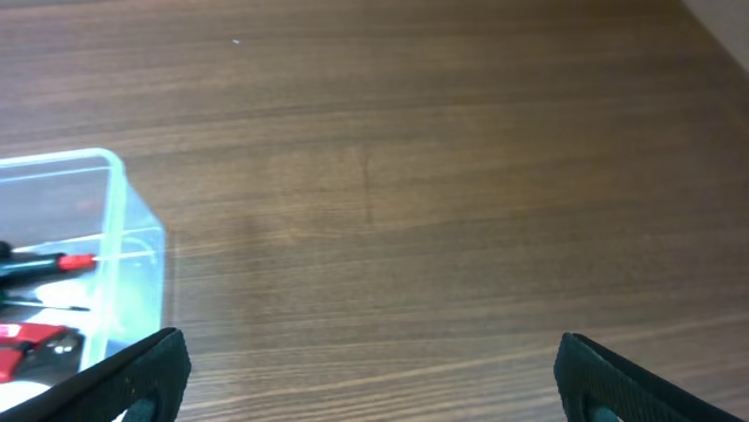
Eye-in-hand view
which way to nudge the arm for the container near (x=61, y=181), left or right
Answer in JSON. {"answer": "left"}
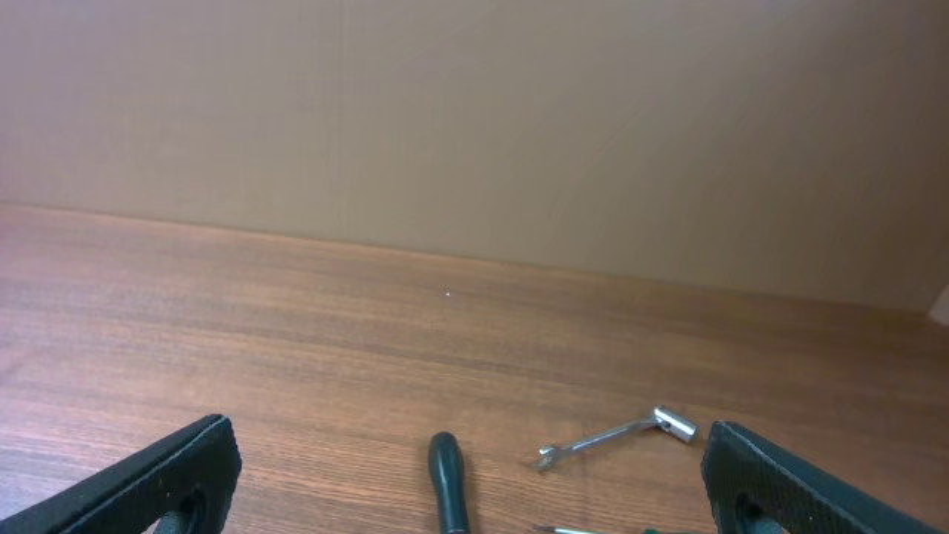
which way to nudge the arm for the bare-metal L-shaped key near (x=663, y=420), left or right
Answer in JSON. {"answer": "right"}
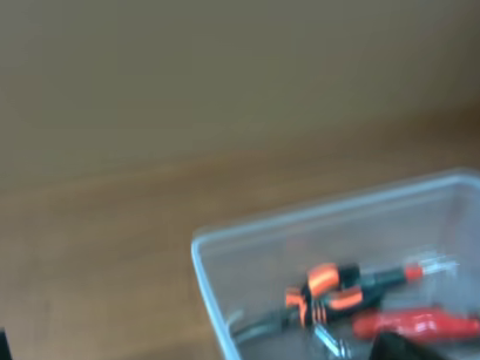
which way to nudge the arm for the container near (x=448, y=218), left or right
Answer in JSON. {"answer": "right"}
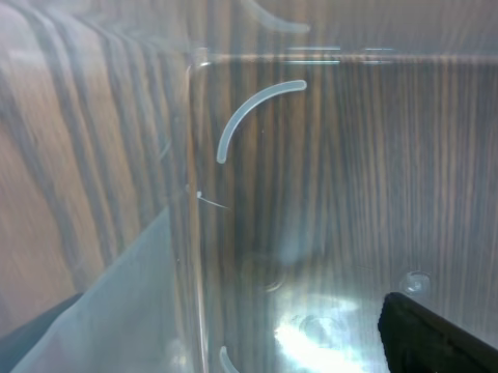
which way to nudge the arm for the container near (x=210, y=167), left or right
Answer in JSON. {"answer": "left"}
